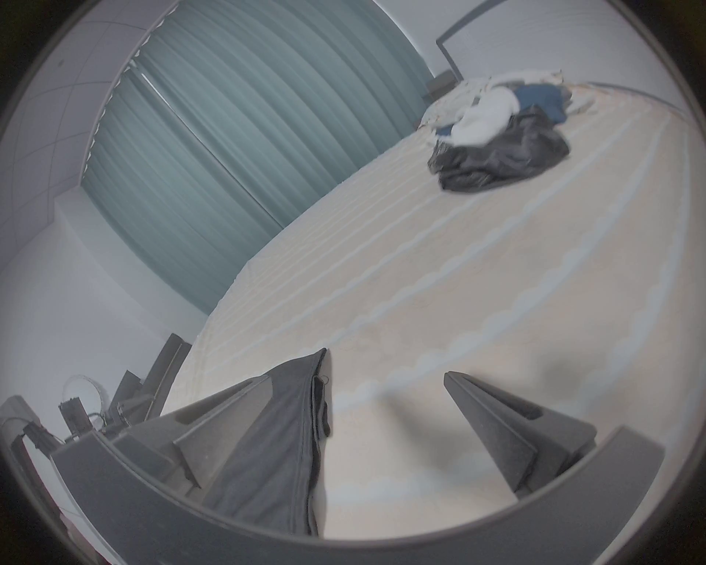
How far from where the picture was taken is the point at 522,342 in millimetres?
96

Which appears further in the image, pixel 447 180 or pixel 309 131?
pixel 309 131

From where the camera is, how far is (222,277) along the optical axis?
176.1cm

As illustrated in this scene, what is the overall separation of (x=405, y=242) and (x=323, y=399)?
0.21 m

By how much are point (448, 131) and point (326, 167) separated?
123.5 centimetres

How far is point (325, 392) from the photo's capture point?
0.551 ft

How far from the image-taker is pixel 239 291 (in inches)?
31.08

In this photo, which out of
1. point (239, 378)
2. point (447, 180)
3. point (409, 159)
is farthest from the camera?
point (409, 159)

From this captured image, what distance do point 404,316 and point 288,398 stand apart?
13.4 cm

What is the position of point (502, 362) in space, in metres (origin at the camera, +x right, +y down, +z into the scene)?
(0.097, 0.051, 0.098)

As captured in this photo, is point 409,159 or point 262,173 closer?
point 409,159

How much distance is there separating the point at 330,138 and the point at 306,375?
4.971 ft

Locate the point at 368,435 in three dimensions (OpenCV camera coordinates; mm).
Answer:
(12, 112, 118)

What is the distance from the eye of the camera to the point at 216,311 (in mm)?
883

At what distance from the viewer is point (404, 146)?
0.75 metres

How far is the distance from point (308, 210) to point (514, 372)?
118.1 centimetres

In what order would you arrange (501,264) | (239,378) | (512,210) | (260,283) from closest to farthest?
(501,264) → (512,210) → (239,378) → (260,283)

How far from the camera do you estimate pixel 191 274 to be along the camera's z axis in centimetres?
168.7

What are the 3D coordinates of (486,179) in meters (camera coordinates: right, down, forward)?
(0.182, -0.141, 0.207)

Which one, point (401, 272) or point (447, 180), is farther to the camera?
point (447, 180)

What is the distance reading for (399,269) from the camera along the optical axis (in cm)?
22.1

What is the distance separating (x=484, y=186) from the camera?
211mm

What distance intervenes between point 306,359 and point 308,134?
4.939ft
